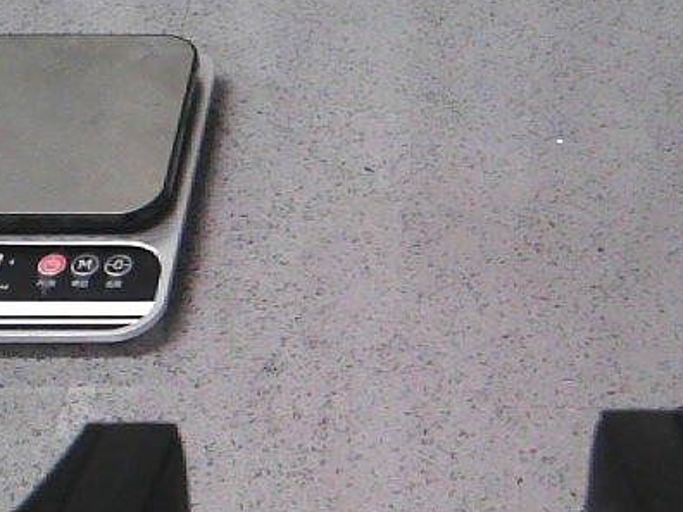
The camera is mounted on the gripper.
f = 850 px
the point at 195,497 distance from viewpoint: 330 mm
depth at the point at 28,45: 471 mm
depth order the point at 414,30 vs the point at 425,164 - farther: the point at 414,30
the point at 276,238 depth from viewpoint: 420 mm
depth of the point at 525,150: 460 mm
the point at 195,497–the point at 525,150 distance: 252 mm
distance camera to the point at 578,80: 501 mm
